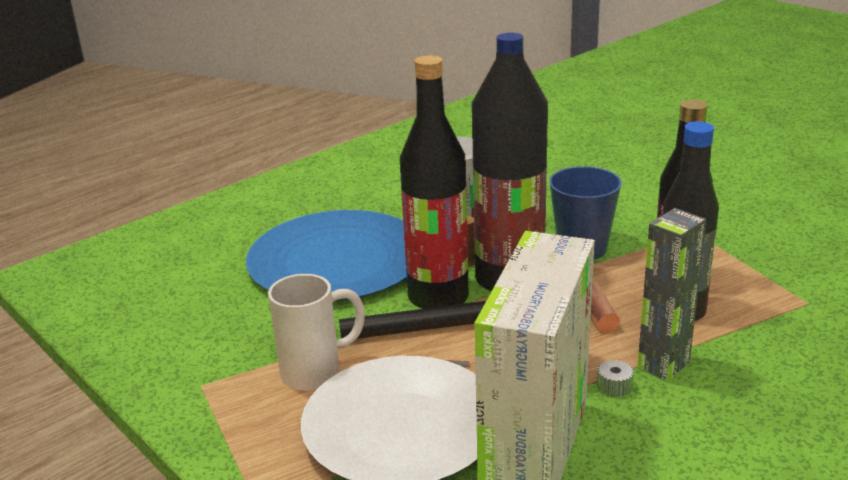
the bottle at pixel (507,159) depth (m) = 1.08
the box at pixel (670,292) depth (m) = 0.96
the cup at pixel (585,210) depth (m) = 1.19
the spot at (660,209) depth (m) = 1.13
the spot at (437,370) depth (m) = 1.01
